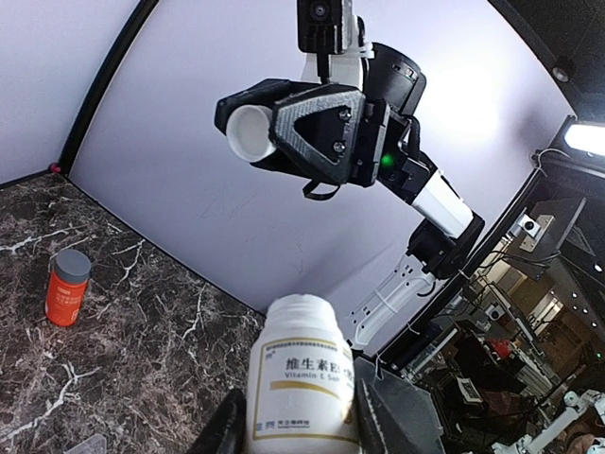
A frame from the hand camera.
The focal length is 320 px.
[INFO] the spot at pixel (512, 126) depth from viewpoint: 64.6 cm
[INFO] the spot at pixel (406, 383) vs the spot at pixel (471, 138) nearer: The spot at pixel (471, 138)
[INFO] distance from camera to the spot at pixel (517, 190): 70.0 cm
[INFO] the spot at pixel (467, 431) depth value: 232.6 cm
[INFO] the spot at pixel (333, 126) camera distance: 19.6 cm
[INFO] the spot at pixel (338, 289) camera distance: 79.7 cm
